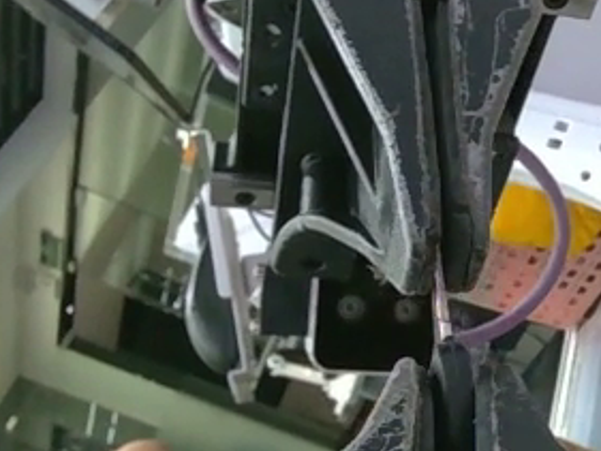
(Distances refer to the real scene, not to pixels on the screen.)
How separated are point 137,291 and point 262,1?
4402 millimetres

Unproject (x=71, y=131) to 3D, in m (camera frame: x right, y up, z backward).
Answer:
(-0.925, 0.391, -4.167)

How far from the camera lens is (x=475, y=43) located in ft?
0.575

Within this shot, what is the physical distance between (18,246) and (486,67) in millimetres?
4513

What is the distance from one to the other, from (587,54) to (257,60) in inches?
24.58

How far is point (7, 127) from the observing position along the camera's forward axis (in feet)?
13.802

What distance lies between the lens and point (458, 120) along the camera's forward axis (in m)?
0.161

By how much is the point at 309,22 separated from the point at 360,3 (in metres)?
0.023

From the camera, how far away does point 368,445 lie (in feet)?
0.344

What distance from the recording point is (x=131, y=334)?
459.7cm

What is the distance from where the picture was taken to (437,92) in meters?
0.167

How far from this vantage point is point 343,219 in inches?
8.29

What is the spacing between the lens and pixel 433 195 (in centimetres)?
15.0

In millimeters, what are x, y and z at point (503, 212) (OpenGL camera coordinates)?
(194, 12, -866)

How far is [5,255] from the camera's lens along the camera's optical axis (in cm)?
450.9

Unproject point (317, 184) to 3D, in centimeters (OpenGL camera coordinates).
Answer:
(0.5, 1.0, -22.6)
